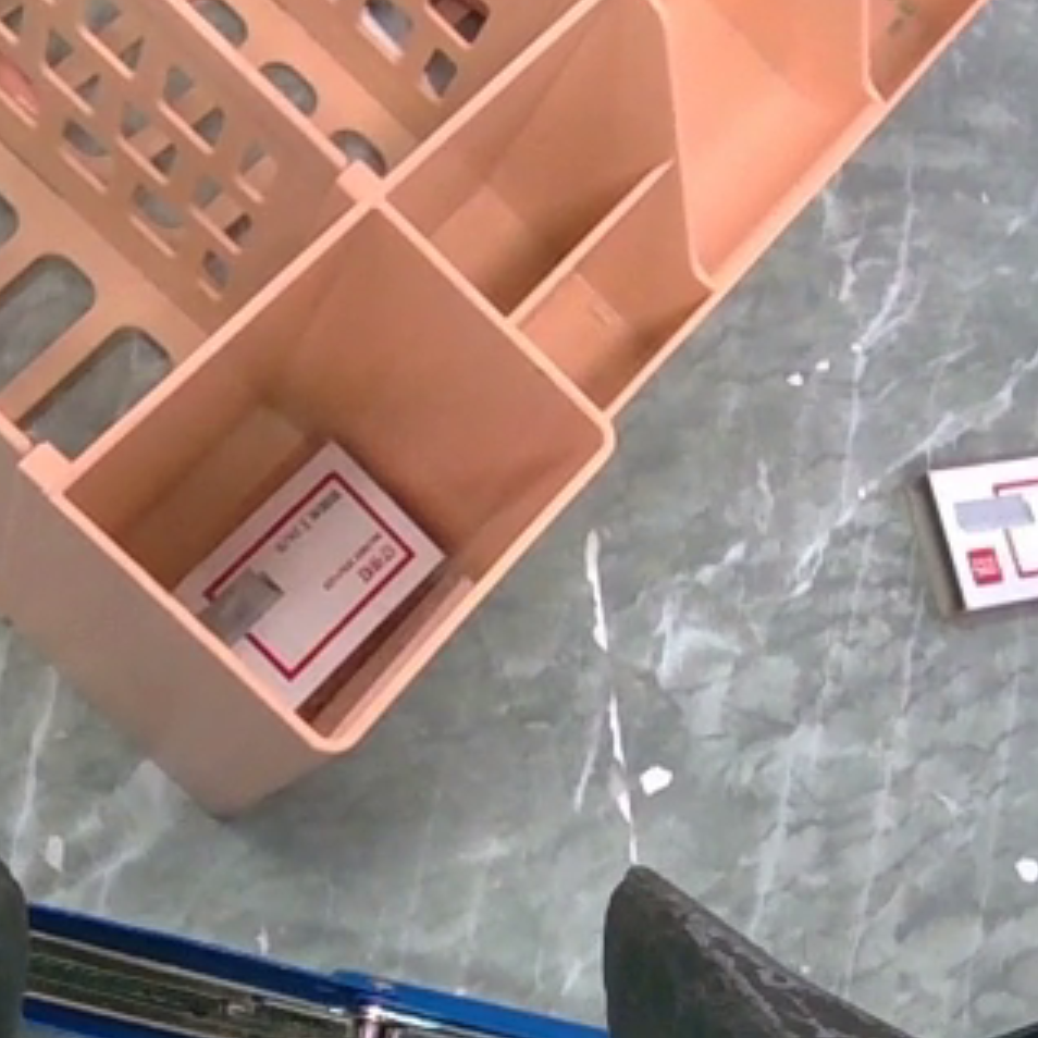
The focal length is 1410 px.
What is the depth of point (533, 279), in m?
0.35
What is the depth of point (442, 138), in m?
0.26
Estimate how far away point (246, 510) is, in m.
0.32
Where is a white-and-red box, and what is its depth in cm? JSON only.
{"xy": [328, 546], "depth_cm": 31.3}
